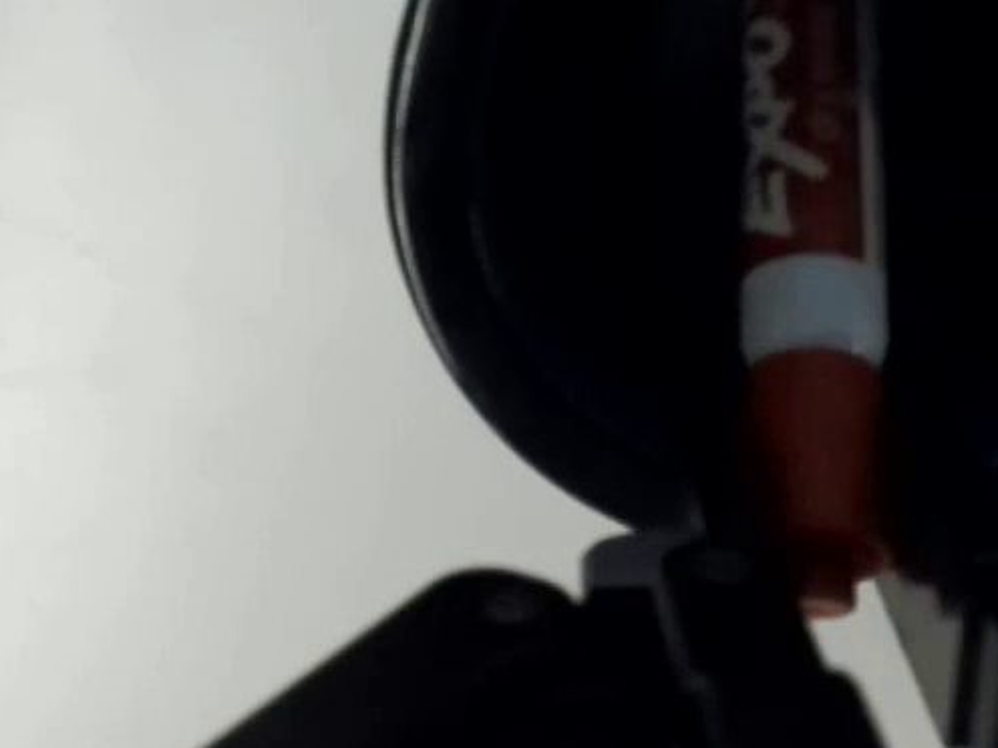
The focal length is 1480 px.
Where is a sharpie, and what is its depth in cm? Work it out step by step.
Pixel: (809, 55)
Opposite edges: (742, 182), (877, 181)
Size in the image = sqrt((877 - 742)^2 + (182 - 181)^2) = 135 px
Physical size ≈ 1.6 cm
Depth = focal length * physical size / size in the image = 1480 * 1.6 / 135 = 17.5 cm
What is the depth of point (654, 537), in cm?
14.5
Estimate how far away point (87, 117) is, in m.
0.250
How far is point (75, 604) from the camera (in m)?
0.289
